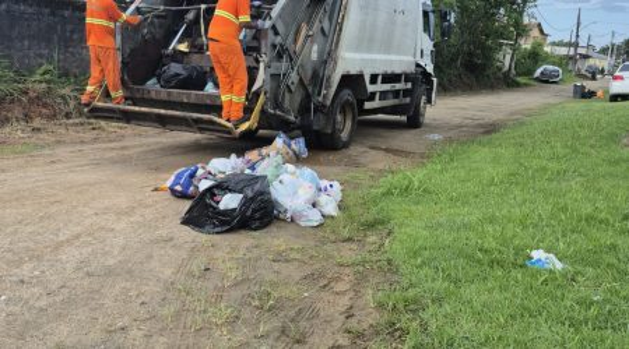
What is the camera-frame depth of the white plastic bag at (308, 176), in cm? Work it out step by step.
Edges: (297, 167), (319, 182)
True size across the view: about 24.9 cm
Size in the image = sqrt((319 - 297)^2 + (182 - 167)^2) = 27 px
Focal length: about 660 px
Distance from the camera = focal length * true size / size in the image = 660 * 24.9 / 27 = 608.7 cm
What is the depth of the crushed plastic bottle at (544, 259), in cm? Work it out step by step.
Edges: (526, 260), (564, 267)
True size across the view: about 24.8 cm
Size in the image = sqrt((564 - 526)^2 + (267 - 260)^2) = 39 px
Distance from the camera = focal length * true size / size in the image = 660 * 24.8 / 39 = 419.7 cm
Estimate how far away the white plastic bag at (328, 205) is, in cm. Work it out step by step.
Edges: (315, 205), (338, 205)
True size across the view: about 20.6 cm
Size in the image = 338 - 315 = 23 px
Distance from the camera = focal length * true size / size in the image = 660 * 20.6 / 23 = 591.1 cm
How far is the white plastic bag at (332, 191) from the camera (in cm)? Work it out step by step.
Edges: (337, 181), (337, 203)
True size across the view: about 20.7 cm
Size in the image = 203 - 181 = 22 px
Distance from the camera = focal length * true size / size in the image = 660 * 20.7 / 22 = 621.0 cm
